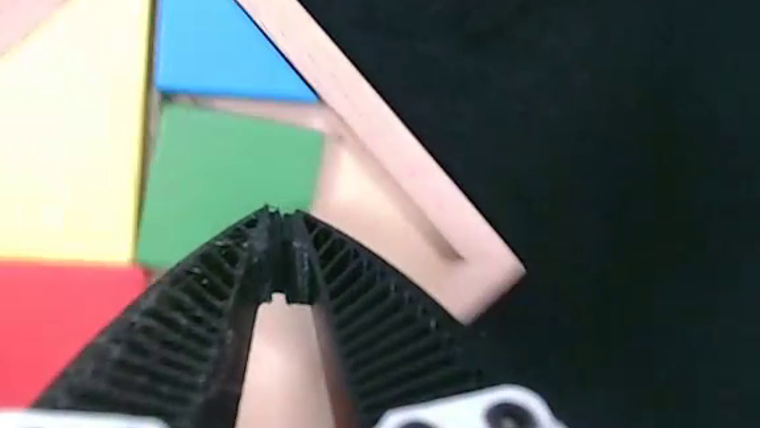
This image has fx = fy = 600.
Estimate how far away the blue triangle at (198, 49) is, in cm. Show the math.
True span ≈ 2.5 cm
Endpoints: (155, 87), (245, 10)
Apparent span = √((245 - 155)² + (87 - 10)²) = 118 px
Distance = focal length × true span / apparent span = 600 × 2.5 / 118 = 12.7 cm
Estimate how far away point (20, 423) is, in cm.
7.4
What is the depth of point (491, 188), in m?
0.143
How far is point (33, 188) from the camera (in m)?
0.128
